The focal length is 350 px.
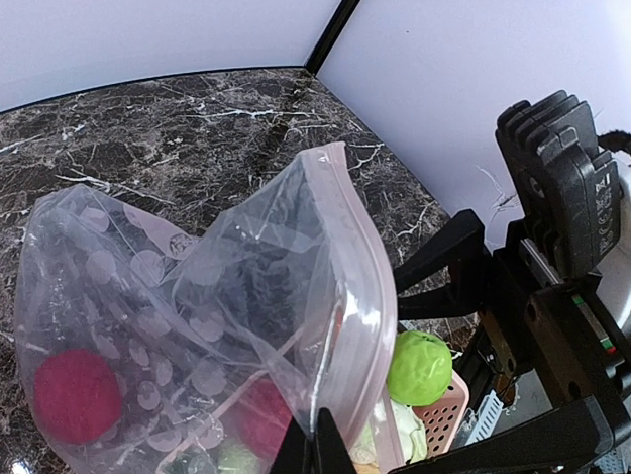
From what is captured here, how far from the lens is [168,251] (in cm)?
34.0

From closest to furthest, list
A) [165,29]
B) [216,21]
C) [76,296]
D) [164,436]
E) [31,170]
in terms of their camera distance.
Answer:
[164,436]
[76,296]
[31,170]
[165,29]
[216,21]

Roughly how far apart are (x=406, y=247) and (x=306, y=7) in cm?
58.2

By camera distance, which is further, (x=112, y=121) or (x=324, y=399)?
(x=112, y=121)

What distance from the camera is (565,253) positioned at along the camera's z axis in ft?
0.297

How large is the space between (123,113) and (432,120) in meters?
0.639

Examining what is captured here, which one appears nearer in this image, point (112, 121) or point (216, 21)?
point (112, 121)

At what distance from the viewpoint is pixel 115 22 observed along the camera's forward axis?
1.367 feet

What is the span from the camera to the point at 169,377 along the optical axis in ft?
0.880

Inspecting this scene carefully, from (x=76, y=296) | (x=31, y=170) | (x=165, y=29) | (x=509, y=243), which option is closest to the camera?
(x=509, y=243)

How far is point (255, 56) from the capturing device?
715 millimetres

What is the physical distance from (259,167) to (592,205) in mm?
498

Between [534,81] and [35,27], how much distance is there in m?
0.878

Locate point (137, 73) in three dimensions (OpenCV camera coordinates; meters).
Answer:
(-0.325, -0.303, 0.532)

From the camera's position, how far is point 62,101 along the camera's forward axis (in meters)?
0.417

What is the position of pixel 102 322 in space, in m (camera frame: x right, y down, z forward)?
(-0.199, 0.081, 0.276)

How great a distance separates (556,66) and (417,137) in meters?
0.372

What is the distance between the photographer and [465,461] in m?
0.091

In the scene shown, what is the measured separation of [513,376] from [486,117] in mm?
659

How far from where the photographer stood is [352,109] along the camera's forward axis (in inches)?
34.20

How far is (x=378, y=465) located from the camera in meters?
0.269

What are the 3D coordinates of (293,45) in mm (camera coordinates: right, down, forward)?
(-52, -473, 770)

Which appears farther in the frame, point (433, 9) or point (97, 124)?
point (433, 9)
